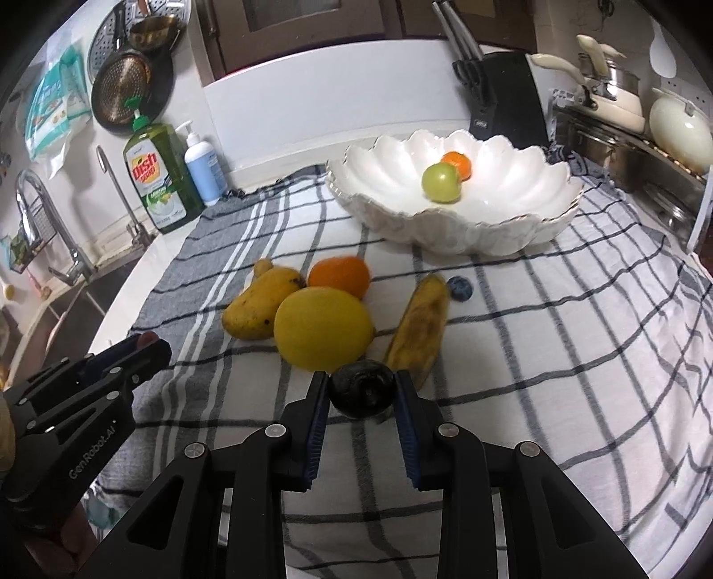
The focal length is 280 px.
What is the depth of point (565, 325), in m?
0.172
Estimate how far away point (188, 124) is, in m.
0.350
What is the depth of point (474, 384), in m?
0.159
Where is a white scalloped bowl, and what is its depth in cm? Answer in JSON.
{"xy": [518, 200], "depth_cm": 28.9}
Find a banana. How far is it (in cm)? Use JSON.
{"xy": [414, 346], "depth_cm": 16.2}
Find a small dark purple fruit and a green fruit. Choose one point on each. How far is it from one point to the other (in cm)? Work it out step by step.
Small dark purple fruit: at (362, 389), depth ~ 10.7 cm
Green fruit: at (439, 181), depth ~ 27.8 cm
Gap across the image ~ 19.4 cm
Depth gap = 27.8 - 10.7 = 17.1 cm
Total distance = sqrt(gap across the image**2 + depth gap**2) = sqrt(19.4**2 + 17.1**2) = 25.9 cm
